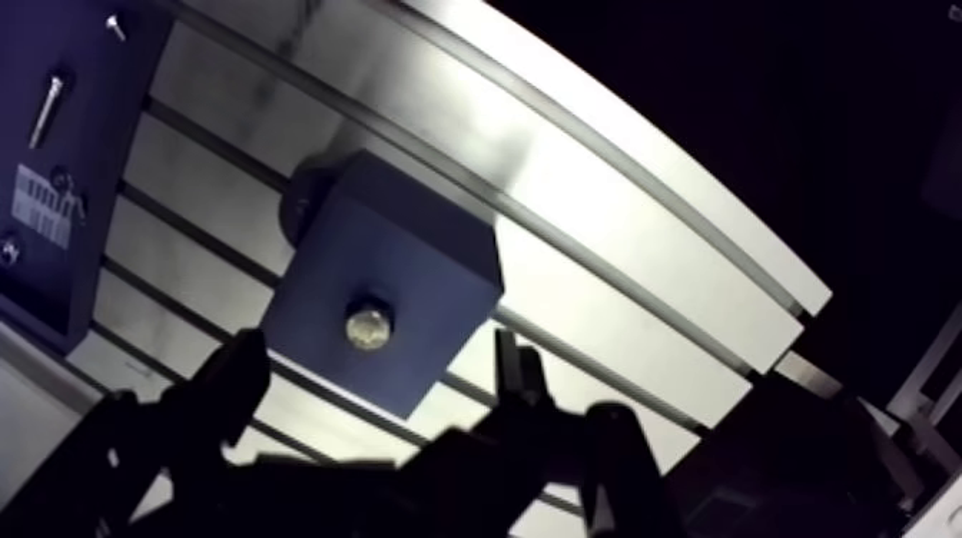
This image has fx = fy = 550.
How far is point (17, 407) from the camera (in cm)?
30.1
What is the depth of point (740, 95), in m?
1.042
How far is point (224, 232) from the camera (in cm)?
26.4
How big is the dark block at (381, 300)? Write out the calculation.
Real size ≈ 9.4 cm
Opposite edges: (336, 382), (440, 196)
Size in the image = √((440 − 336)² + (382 − 196)²) = 213 px
